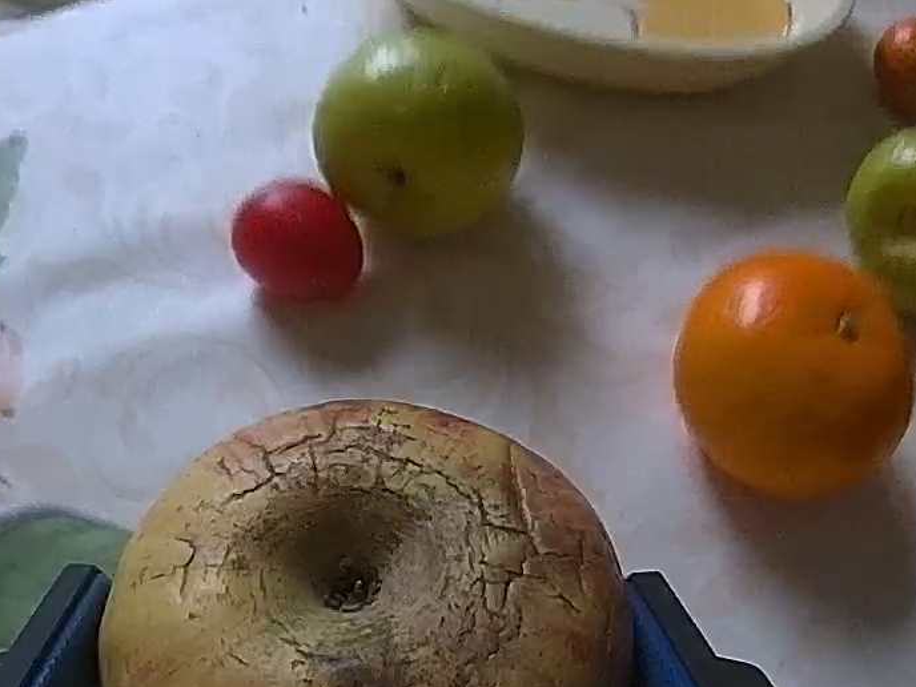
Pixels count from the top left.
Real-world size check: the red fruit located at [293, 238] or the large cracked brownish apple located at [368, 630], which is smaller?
The red fruit.
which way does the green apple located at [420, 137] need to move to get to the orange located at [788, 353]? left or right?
Right.
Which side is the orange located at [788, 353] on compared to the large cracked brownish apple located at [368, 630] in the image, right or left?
Right.
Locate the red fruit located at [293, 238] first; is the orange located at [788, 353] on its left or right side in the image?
Right.
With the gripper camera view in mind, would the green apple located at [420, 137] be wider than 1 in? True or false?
True.
